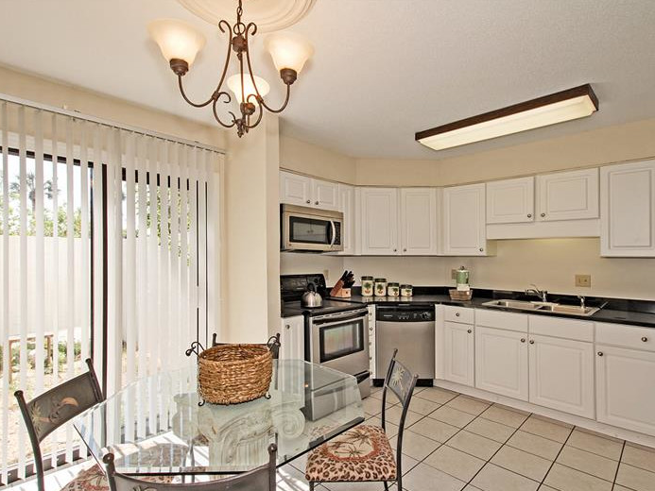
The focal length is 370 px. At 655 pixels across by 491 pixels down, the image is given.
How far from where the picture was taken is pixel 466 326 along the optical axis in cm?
356

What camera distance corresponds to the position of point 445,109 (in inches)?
111

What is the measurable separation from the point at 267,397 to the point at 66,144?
79.6 inches

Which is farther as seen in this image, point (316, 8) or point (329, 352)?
point (329, 352)

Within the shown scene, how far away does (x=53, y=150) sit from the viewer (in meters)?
2.35

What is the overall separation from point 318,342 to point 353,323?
1.53 feet

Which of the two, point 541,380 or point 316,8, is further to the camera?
point 541,380

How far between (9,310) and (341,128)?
263 centimetres

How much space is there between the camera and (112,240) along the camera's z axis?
256 centimetres

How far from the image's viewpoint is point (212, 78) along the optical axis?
2377 millimetres

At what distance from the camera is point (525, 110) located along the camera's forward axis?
8.67 feet

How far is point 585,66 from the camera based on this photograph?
7.01 feet

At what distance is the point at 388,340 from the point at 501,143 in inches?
89.6

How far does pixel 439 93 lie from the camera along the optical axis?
254 cm

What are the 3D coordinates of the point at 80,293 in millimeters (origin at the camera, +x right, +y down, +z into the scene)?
(-1572, 305, 2427)

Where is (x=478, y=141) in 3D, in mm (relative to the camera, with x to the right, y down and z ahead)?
(1365, -940, 3316)

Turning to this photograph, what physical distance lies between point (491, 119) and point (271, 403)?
2.56m

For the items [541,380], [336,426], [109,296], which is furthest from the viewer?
[541,380]

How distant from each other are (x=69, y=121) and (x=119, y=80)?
419 mm

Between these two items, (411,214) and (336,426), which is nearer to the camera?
(336,426)

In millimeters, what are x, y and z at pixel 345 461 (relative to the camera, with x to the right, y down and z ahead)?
(83, 979, 1685)

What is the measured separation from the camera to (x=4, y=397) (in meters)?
2.17

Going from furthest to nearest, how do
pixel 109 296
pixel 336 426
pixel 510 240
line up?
pixel 510 240
pixel 109 296
pixel 336 426
